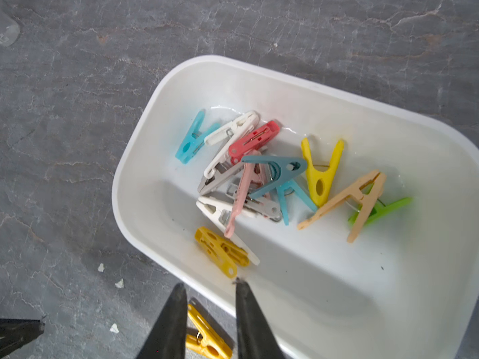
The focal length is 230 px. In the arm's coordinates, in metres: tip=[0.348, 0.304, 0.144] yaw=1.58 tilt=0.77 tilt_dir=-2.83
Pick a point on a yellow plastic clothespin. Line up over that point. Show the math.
Yellow plastic clothespin: pixel (223, 251)
Where the gripper would land: (243, 264)
Error right in the picture ≈ -0.016 m
Error up in the picture ≈ 0.011 m
Picture right, in the arm's axes = (cos(yaw), sin(yaw)) = (cos(1.58), sin(1.58)) = (-0.009, 1.000)
Picture up, in the arm's axes = (-sin(yaw), cos(yaw)) = (-1.000, -0.009)
Move = error right × picture right + error up × picture up = -0.016 × (-0.009, 1.000) + 0.011 × (-1.000, -0.009) = (-0.011, -0.016) m
New position = tip + move = (0.348, 0.304) + (-0.011, -0.016) = (0.337, 0.288) m
Length of the move = √((-0.011)² + (-0.016)²) = 0.019 m
Already lined up (within 0.02 m)? 0.019 < 0.02, so yes
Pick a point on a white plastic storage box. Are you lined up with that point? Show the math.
White plastic storage box: pixel (366, 305)
Where the gripper would land: (243, 264)
Error right in the picture ≈ 0.097 m
Error up in the picture ≈ -0.027 m
Picture right, in the arm's axes = (cos(yaw), sin(yaw)) = (cos(1.58), sin(1.58)) = (-0.009, 1.000)
Picture up, in the arm's axes = (-sin(yaw), cos(yaw)) = (-1.000, -0.009)
Move = error right × picture right + error up × picture up = 0.097 × (-0.009, 1.000) + (-0.027) × (-1.000, -0.009) = (0.026, 0.097) m
New position = tip + move = (0.348, 0.304) + (0.026, 0.097) = (0.374, 0.401) m
Length of the move = √(0.026² + 0.097²) = 0.100 m
Lined up (within 0.02 m)? 0.100 ≥ 0.02, so no
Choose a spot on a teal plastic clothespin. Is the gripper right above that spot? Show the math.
Teal plastic clothespin: pixel (191, 145)
Where the gripper would land: (243, 264)
Error right in the picture ≈ -0.050 m
Error up in the picture ≈ 0.108 m
Picture right, in the arm's axes = (cos(yaw), sin(yaw)) = (cos(1.58), sin(1.58)) = (-0.009, 1.000)
Picture up, in the arm's axes = (-sin(yaw), cos(yaw)) = (-1.000, -0.009)
Move = error right × picture right + error up × picture up = -0.050 × (-0.009, 1.000) + 0.108 × (-1.000, -0.009) = (-0.108, -0.051) m
New position = tip + move = (0.348, 0.304) + (-0.108, -0.051) = (0.240, 0.253) m
Length of the move = √((-0.108)² + (-0.051)²) = 0.119 m
Lined up (within 0.02 m)? 0.119 ≥ 0.02, so no
